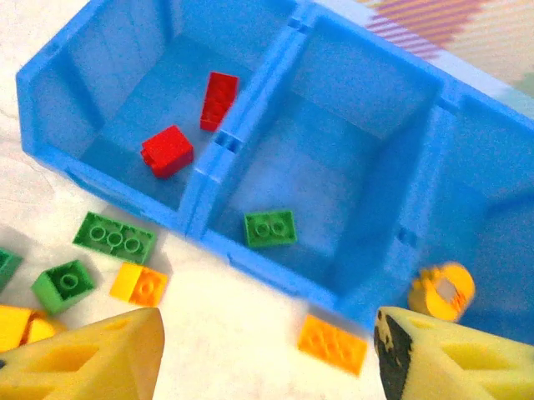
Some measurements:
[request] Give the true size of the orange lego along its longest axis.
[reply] ~6.5 centimetres.
